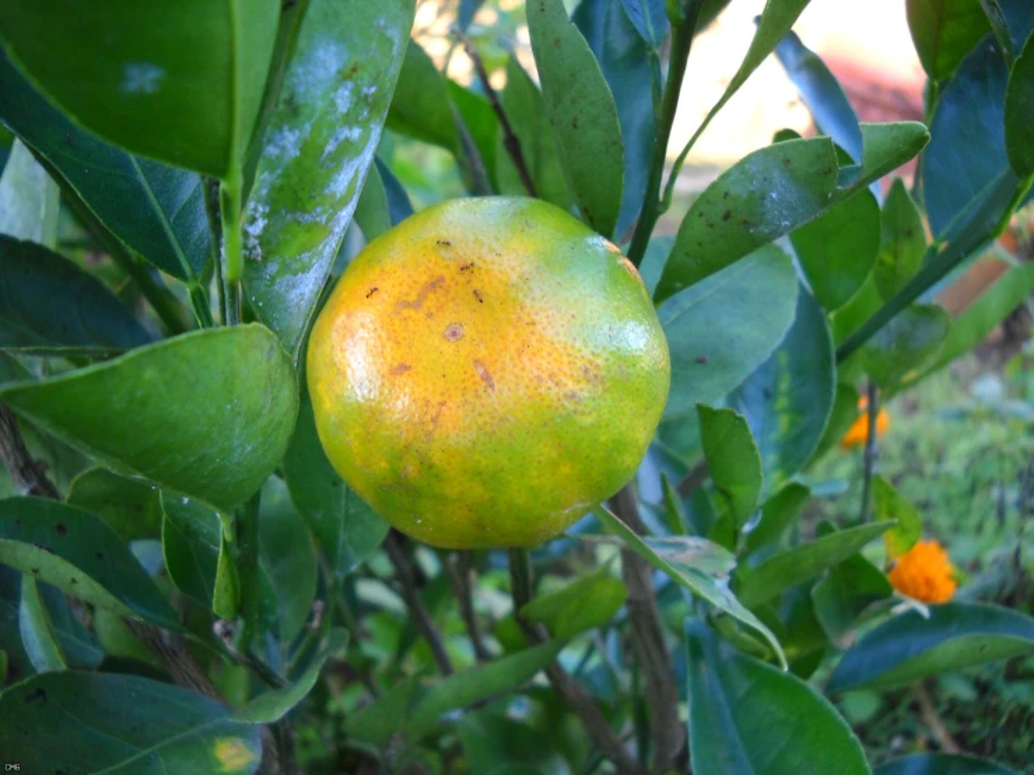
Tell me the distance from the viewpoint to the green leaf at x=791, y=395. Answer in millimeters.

307 mm

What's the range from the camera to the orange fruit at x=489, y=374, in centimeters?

21.6 cm

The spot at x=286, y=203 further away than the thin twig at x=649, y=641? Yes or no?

no

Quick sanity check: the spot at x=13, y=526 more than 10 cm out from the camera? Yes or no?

yes

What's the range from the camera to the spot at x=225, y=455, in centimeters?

20.0 cm

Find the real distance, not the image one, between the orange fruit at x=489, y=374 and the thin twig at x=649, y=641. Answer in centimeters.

11.3 cm

